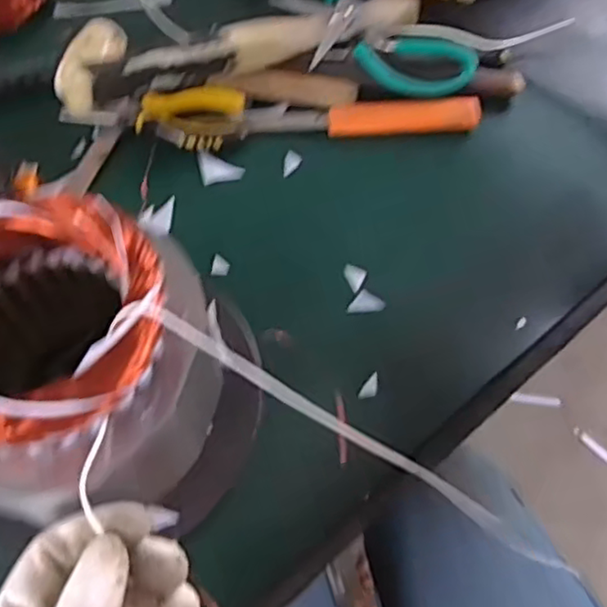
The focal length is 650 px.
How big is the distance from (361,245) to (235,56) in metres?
0.20

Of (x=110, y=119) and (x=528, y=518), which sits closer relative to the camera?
(x=110, y=119)

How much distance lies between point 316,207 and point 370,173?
2.10 inches

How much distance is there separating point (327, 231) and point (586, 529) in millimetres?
917

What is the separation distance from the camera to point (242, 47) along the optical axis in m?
0.54

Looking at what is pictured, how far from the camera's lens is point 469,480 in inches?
26.91

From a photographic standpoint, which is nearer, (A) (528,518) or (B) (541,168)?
(B) (541,168)

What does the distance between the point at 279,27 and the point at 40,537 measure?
1.419 feet

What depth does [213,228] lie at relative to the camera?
19.63 inches

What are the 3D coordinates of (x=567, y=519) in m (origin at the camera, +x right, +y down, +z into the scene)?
(0.442, 0.357, 1.173)

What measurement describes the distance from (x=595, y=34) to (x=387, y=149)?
0.26m

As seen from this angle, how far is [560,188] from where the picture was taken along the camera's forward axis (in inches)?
20.20

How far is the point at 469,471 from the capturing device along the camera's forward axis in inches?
27.10

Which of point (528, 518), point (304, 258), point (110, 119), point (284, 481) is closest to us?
point (284, 481)

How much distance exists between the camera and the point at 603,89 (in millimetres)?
581

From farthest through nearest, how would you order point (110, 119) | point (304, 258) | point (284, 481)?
point (110, 119)
point (304, 258)
point (284, 481)

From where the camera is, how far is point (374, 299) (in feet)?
1.50

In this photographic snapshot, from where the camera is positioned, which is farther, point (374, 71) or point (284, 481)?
point (374, 71)

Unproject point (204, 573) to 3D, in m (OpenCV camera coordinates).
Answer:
(-0.057, 0.150, 0.382)

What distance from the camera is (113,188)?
0.52 metres

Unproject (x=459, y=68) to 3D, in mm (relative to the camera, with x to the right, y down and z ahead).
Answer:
(132, -203, 548)

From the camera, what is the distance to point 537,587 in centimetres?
55.4

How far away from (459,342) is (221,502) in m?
0.18
